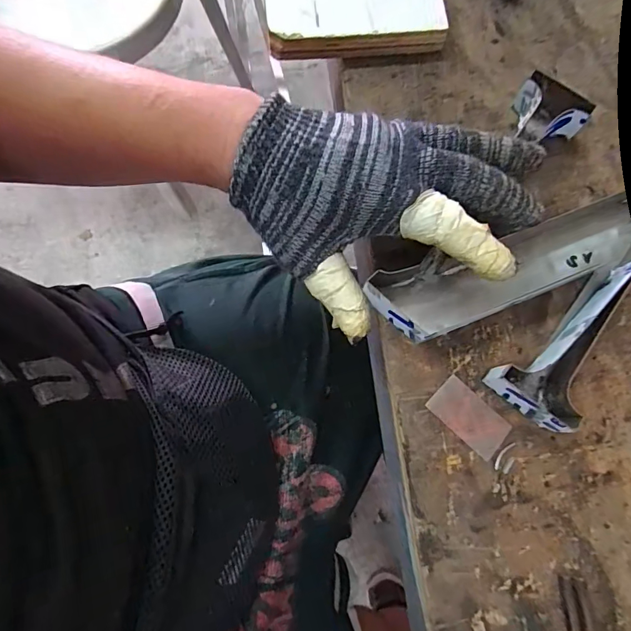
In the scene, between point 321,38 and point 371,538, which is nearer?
point 321,38

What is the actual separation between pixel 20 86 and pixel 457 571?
35.3 centimetres

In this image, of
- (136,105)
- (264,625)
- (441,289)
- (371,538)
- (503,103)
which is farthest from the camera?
(371,538)

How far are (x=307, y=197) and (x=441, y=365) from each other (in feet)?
0.411

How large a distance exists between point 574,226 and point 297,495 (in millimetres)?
303

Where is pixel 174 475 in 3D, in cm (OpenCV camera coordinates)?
(-9.3, 10.5, 28.5)

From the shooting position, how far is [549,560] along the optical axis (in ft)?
0.767

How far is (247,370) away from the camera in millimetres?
395

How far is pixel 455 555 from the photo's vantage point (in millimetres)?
234

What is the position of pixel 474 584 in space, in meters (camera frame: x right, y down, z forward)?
(0.084, 0.143, 0.230)

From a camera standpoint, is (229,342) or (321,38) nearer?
(321,38)

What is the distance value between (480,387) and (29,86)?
305 millimetres

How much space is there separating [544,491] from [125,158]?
30.8cm

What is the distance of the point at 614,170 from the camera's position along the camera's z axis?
293mm

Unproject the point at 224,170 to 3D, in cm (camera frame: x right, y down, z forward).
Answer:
(-5.1, -8.1, 24.3)

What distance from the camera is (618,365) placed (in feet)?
0.855

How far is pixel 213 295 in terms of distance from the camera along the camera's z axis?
15.96 inches

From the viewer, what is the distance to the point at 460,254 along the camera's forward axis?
0.231 m

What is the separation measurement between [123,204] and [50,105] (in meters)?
0.956

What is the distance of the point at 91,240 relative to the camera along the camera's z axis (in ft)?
3.703

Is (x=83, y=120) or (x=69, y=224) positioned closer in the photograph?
(x=83, y=120)

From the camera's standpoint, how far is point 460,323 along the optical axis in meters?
0.265

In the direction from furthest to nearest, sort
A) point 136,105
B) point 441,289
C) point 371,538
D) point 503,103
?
point 371,538, point 503,103, point 441,289, point 136,105
